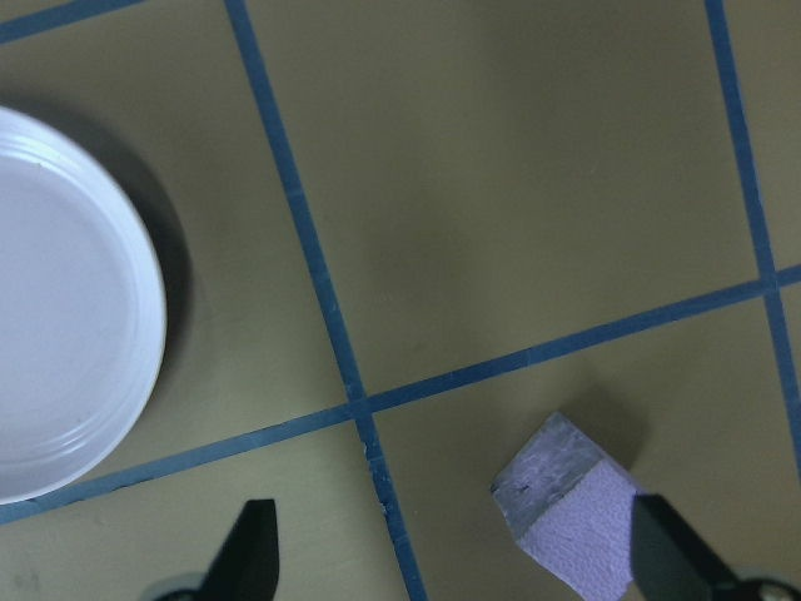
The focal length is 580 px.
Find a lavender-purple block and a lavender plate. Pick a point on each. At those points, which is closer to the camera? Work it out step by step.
Lavender-purple block: pixel (571, 520), depth ≈ 26.9 cm
Lavender plate: pixel (61, 349), depth ≈ 30.8 cm
Compare the depths: 26.9 < 30.8
Answer: lavender-purple block
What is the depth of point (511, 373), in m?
0.323
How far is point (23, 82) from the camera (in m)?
0.293
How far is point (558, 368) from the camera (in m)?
0.324
